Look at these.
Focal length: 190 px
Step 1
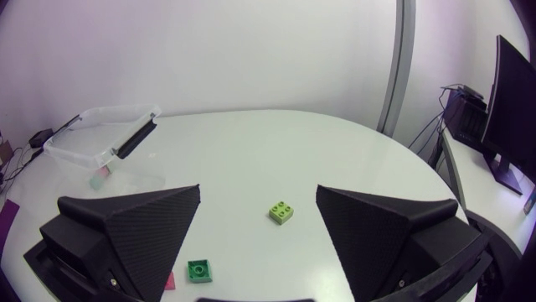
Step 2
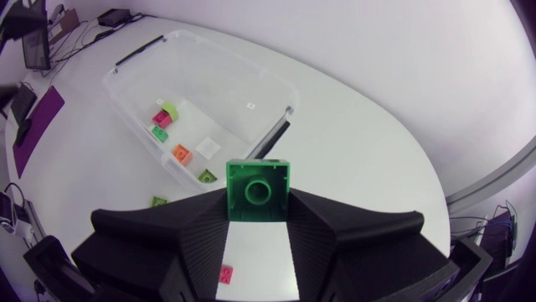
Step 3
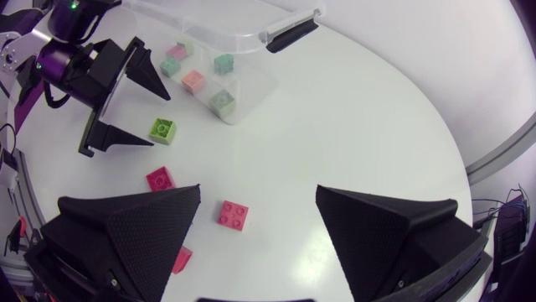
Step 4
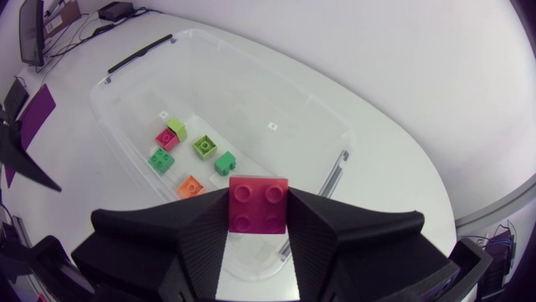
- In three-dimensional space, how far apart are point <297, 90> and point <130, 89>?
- Just about 22.7 centimetres.
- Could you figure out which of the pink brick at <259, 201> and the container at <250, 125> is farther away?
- I'd go with the container.
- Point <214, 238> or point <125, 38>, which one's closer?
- Point <214, 238> is nearer the lens.
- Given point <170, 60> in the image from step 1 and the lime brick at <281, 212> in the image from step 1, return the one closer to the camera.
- The lime brick at <281, 212> in the image from step 1 is closest.
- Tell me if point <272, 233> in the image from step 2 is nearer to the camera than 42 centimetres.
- yes
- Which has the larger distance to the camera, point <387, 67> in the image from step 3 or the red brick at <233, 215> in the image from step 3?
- Point <387, 67> in the image from step 3, it's more distant.
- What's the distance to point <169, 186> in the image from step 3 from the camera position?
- I'd say 22.7 centimetres.
